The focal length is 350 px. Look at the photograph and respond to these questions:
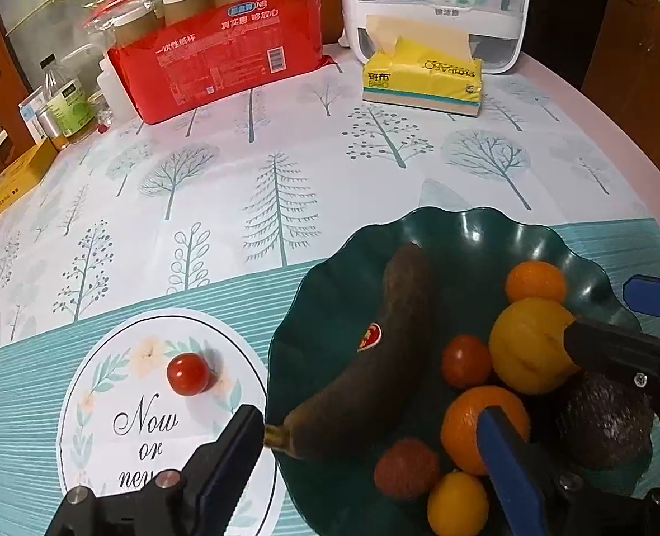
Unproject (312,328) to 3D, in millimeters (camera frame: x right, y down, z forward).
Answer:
(-10, 35, 198)

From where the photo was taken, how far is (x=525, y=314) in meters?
0.150

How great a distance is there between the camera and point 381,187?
0.287 m

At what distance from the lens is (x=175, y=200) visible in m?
0.318

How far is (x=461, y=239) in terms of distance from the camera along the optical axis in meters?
0.226

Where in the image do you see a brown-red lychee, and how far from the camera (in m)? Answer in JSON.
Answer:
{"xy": [406, 467], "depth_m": 0.137}

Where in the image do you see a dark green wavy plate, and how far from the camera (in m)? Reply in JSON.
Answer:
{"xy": [474, 234], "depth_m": 0.225}

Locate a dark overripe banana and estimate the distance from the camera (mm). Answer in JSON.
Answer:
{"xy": [384, 362], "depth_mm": 160}

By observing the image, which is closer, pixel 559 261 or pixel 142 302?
pixel 559 261

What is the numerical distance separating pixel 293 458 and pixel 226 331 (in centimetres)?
10.4

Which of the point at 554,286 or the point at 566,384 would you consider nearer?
the point at 566,384

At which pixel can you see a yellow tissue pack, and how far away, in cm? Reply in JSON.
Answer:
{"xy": [421, 80], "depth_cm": 33.5}

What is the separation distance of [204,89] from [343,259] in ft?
1.236

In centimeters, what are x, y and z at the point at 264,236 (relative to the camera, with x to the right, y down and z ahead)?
(-5.2, -2.6, 27.0)

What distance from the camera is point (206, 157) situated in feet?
1.160

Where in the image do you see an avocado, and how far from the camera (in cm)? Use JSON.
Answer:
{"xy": [606, 421], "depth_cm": 11.3}

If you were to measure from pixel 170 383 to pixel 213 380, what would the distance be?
29mm

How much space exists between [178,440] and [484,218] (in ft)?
0.834

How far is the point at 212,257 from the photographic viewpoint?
265mm

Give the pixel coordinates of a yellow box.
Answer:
(18,174)

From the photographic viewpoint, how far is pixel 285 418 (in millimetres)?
162

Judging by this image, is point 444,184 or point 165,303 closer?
point 165,303

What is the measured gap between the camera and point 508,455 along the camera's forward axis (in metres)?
0.075
